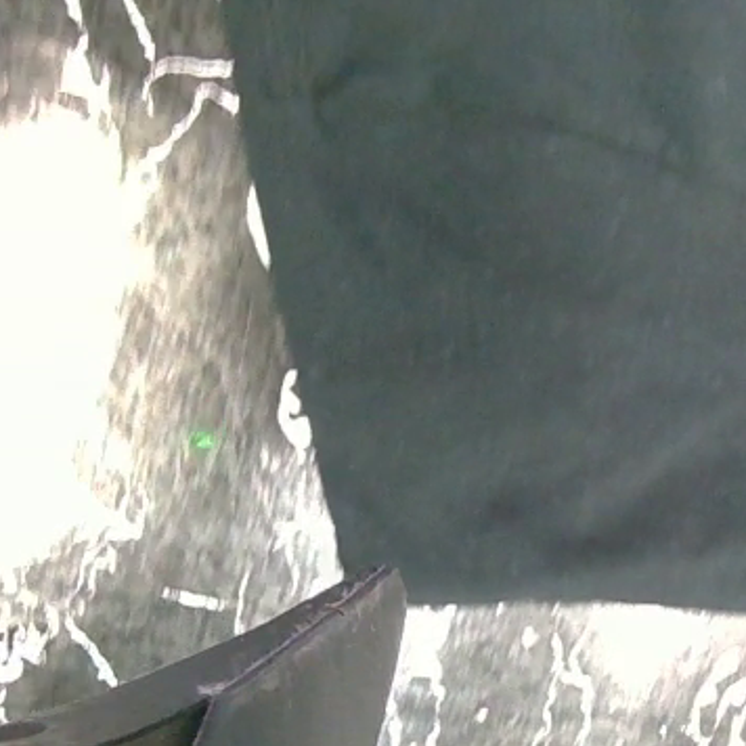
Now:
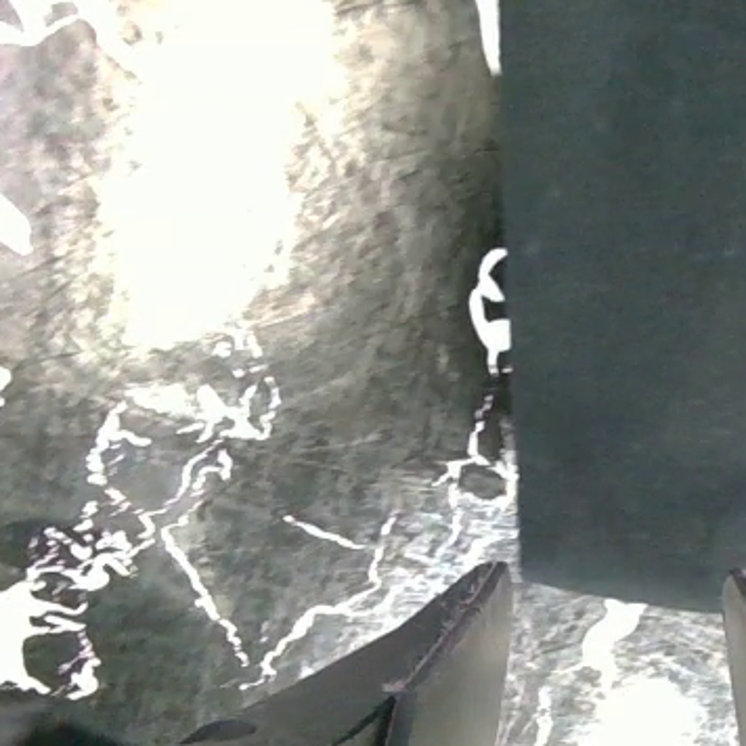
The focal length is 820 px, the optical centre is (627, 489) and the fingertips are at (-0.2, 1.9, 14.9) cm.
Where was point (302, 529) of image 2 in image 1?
[177, 600]
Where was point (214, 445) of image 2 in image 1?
[101, 547]
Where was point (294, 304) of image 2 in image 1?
[151, 434]
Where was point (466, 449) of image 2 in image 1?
[293, 518]
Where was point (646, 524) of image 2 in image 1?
[433, 547]
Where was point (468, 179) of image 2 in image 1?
[262, 335]
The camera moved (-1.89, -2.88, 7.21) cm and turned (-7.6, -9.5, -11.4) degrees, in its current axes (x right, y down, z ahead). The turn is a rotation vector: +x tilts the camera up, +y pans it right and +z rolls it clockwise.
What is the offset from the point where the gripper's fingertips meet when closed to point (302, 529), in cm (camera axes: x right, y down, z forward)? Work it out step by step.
In image 1: (177, 600)
Lens distortion: small
Without the rotation = (177, 600) rotated by (7.6, 9.5, 11.4) degrees = (339, 416)
Disparity in y = 416 - 529 = -113 px
Pixels from centre = 416 - 489 = -73 px
Depth = (focal length * move down - pixels from centre * move ahead) / disparity = (820 * (-2.88) - (-73) * 7.21) / (-113) = (-2361.6 - (-526.33)) / (-113) = -1835.27 / (-113) = 16.2 cm
Right of the camera = (x - centre x) * depth / focal length = (302 - 627) * 16.2 / 820 = -6.4 cm
Down from the camera = (y - centre y) * depth / focal length = (529 - 489) * 16.2 / 820 = 0.8 cm
Offset = (right, down, depth) - fingertips = (-6.4, 0.8, 16.2) - (-0.2, 1.9, 14.9) = (-6.2, -1.1, 1.3) cm
Between the fingers? no
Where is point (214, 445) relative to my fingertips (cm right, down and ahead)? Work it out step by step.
In image 1: (101, 547)
Lens distortion: small
Without the rotation = (101, 547) rotated by (7.6, 9.5, 11.4) degrees = (282, 354)
Disparity in y = 354 - 445 = -91 px
Pixels from centre = 354 - 489 = -135 px
Depth = (focal length * move down - pixels from centre * move ahead) / disparity = (820 * (-2.88) - (-135) * 7.21) / (-91) = (-2361.6 - (-973.35)) / (-91) = -1388.25 / (-91) = 15.3 cm
Right of the camera = (x - centre x) * depth / focal length = (214 - 627) * 15.3 / 820 = -7.7 cm
Down from the camera = (y - centre y) * depth / focal length = (445 - 489) * 15.3 / 820 = -0.8 cm
Offset = (right, down, depth) - fingertips = (-7.7, -0.8, 15.3) - (-0.2, 1.9, 14.9) = (-7.5, -2.7, 0.4) cm
Between the fingers? no
